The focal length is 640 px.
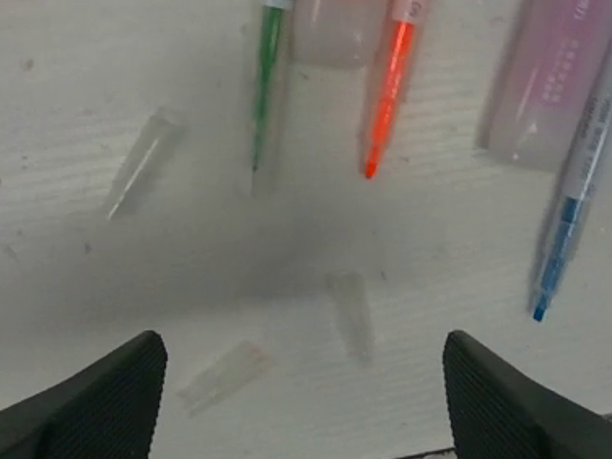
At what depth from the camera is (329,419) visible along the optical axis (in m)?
0.23

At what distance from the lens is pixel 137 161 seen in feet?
0.63

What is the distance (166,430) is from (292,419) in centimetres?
4.5

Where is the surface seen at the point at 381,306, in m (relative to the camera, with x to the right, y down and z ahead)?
(0.025, 0.026, 0.211)

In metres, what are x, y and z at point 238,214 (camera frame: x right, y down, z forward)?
(-0.021, -0.005, 0.198)

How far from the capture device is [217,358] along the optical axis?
8.48 inches

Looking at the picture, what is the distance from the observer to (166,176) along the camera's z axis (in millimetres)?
194

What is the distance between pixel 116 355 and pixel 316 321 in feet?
0.30

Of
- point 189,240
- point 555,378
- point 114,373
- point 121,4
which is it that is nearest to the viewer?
point 114,373

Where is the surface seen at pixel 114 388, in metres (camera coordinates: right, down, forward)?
(-0.036, 0.030, 0.119)

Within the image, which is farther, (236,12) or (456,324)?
(456,324)

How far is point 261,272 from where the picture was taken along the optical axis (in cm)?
20.5

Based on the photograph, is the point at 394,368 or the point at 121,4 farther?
the point at 394,368

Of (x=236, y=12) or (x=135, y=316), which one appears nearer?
(x=236, y=12)

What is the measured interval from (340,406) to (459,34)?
12.9 cm

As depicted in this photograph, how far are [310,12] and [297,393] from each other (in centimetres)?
12.5

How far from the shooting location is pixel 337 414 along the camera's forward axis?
0.738ft

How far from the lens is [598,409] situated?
0.23m

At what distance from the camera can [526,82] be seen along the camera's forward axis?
0.582 feet

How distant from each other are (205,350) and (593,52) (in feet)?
0.49

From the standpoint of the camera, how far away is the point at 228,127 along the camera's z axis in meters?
0.19

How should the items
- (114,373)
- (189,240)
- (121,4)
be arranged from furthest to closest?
1. (189,240)
2. (121,4)
3. (114,373)

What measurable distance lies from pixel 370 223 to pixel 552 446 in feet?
0.41
